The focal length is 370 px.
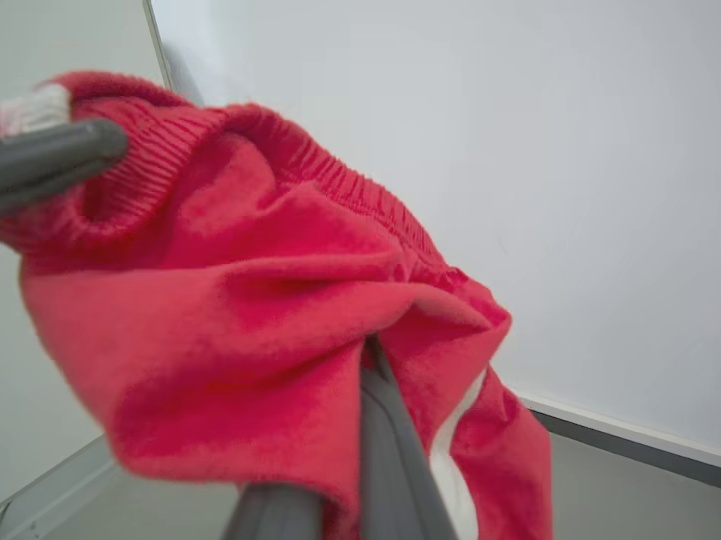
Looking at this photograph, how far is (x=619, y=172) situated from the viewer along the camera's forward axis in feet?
1.56

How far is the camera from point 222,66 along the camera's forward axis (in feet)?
2.64

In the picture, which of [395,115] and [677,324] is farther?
[395,115]

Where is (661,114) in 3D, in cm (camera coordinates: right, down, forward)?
(34.6, -18.0, 43.2)

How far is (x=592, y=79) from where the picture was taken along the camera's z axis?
458mm

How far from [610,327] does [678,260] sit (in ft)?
0.44

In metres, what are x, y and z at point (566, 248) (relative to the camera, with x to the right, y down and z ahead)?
(0.303, -0.031, 0.550)

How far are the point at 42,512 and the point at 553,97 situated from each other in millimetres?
1022

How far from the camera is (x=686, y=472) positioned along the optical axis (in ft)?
1.78

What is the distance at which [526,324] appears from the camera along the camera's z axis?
0.64 meters

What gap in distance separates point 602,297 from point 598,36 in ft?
1.12

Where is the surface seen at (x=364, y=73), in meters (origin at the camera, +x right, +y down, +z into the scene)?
(0.005, -0.325, 0.628)

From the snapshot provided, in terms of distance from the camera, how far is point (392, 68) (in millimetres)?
598

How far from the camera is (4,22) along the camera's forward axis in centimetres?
48.3

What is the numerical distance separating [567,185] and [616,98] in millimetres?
114

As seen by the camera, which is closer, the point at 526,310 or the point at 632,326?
the point at 632,326

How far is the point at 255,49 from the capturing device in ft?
2.42

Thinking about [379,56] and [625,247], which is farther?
[379,56]

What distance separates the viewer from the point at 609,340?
0.56 metres

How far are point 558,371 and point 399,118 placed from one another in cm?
51.2

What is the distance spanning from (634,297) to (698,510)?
325mm
